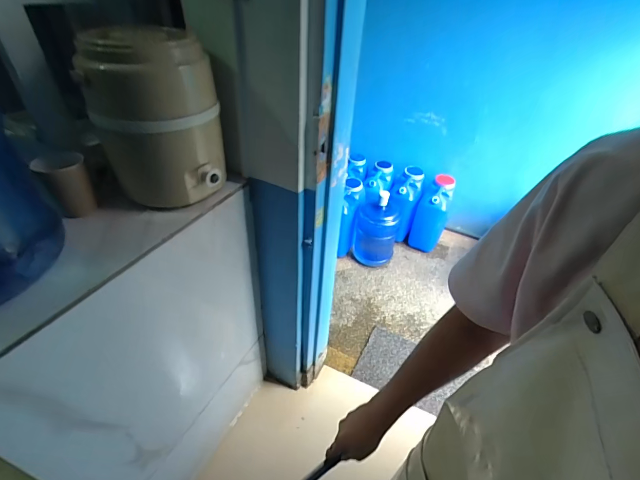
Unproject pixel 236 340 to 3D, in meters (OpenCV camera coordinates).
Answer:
(-0.258, 0.313, 1.021)

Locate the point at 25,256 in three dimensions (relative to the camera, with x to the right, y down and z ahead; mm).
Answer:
(-423, 25, 481)

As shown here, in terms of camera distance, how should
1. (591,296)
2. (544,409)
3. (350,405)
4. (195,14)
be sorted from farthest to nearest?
(350,405) > (195,14) > (544,409) > (591,296)

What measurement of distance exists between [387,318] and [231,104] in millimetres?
1442

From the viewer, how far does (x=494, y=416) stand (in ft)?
0.87

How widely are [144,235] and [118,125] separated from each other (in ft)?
0.64

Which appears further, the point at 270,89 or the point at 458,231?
the point at 458,231

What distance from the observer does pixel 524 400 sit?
0.765ft

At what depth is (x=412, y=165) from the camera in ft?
7.84

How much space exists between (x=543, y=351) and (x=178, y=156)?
601mm

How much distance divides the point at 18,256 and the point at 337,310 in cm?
149.2

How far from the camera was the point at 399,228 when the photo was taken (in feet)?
6.77

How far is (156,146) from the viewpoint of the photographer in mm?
573

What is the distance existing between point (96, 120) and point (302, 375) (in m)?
1.04

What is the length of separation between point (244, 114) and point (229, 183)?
0.504ft

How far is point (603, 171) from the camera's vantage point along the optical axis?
18.7cm

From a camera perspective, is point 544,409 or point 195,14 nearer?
point 544,409

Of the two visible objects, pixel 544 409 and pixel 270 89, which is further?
pixel 270 89

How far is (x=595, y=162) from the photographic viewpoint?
192 mm

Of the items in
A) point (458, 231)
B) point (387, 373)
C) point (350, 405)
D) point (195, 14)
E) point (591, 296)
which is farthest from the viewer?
point (458, 231)

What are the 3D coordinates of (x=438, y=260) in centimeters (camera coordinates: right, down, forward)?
(79.1, 13.7, 220.8)

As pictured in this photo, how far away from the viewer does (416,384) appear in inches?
17.75

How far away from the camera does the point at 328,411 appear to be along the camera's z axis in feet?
4.07
